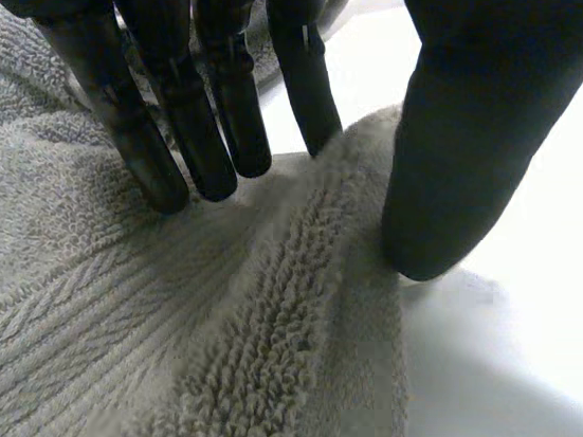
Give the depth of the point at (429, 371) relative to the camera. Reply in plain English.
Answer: 132 millimeters from the camera.
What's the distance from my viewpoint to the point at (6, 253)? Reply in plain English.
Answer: It's 114 millimeters away.
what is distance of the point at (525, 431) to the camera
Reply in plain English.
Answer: The point at (525, 431) sits about 116 millimeters away.
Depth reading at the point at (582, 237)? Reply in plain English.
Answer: Looks like 150 millimeters.
